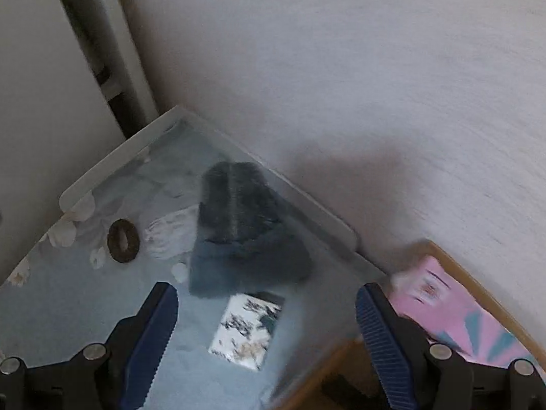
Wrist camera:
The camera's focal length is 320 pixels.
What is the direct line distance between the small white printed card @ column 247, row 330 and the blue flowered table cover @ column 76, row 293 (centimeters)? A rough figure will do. roughly 18 cm
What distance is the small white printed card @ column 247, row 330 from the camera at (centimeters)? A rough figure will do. The small white printed card @ column 247, row 330 sits about 26 cm away.
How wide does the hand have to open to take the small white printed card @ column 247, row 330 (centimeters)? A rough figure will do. Something like 5 cm.
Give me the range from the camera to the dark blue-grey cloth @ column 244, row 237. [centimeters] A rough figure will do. Maybe 27 cm.
